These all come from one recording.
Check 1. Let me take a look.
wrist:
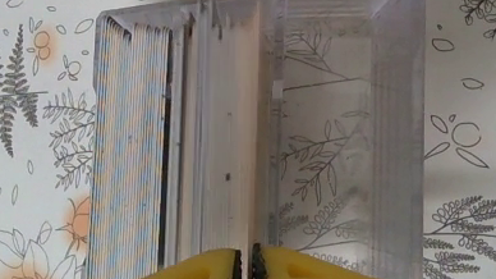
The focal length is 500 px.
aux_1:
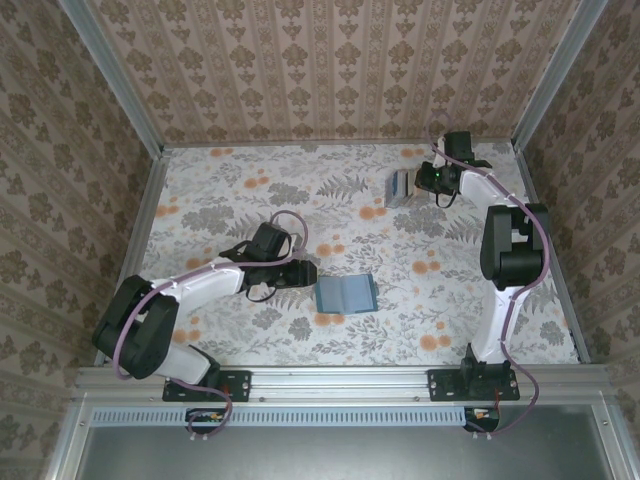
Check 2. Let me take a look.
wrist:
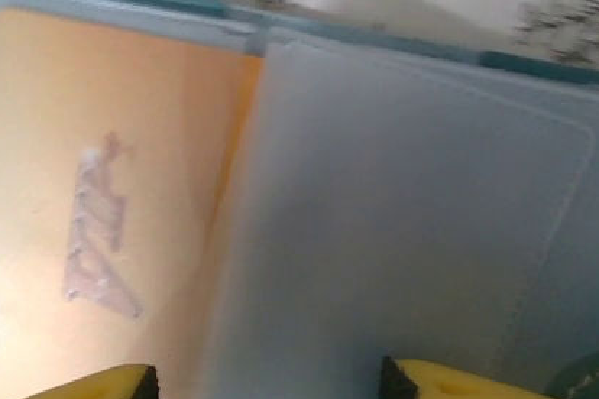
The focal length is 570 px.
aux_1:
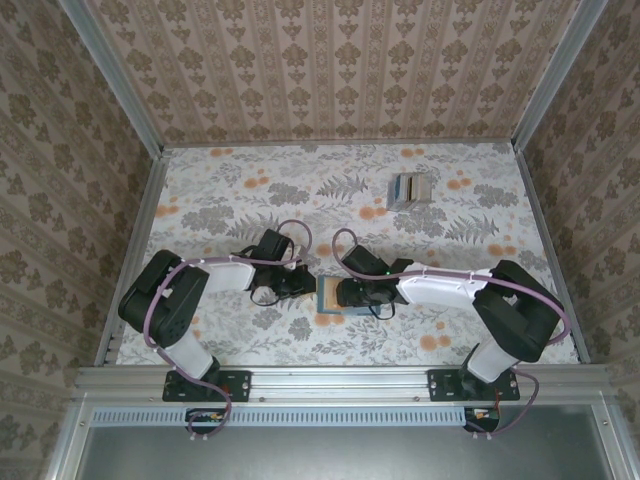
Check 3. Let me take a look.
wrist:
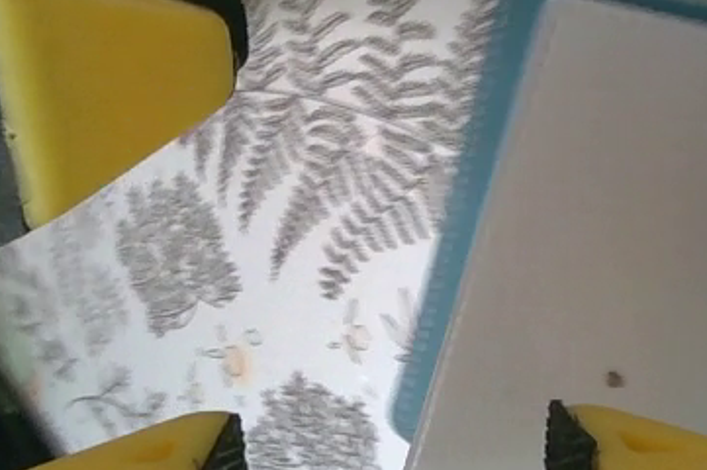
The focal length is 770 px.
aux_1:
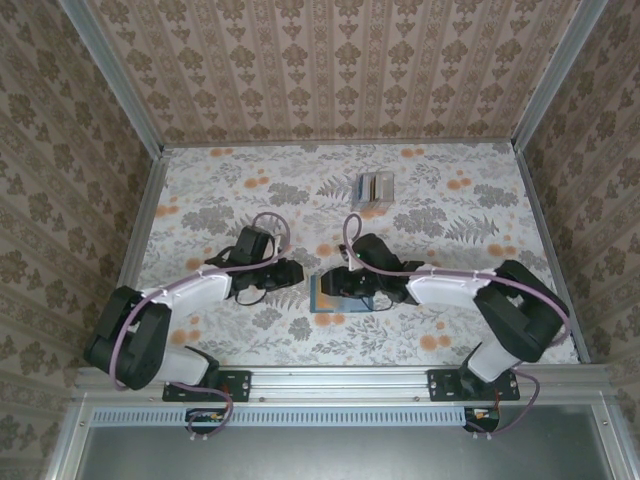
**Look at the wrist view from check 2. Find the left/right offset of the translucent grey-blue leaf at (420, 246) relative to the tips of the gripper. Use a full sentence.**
In the left-right direction, the translucent grey-blue leaf at (420, 246) is displaced from the claw by 2.3 centimetres to the right.

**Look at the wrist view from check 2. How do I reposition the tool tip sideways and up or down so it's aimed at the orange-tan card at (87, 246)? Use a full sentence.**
The in-plane displacement between the gripper axis and the orange-tan card at (87, 246) amounts to 3.5 centimetres to the left and 1.3 centimetres up.

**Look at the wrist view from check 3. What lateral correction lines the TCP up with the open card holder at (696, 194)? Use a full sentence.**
Seen from the wrist camera, the open card holder at (696, 194) is offset from the fingertips by 5.1 centimetres to the right.

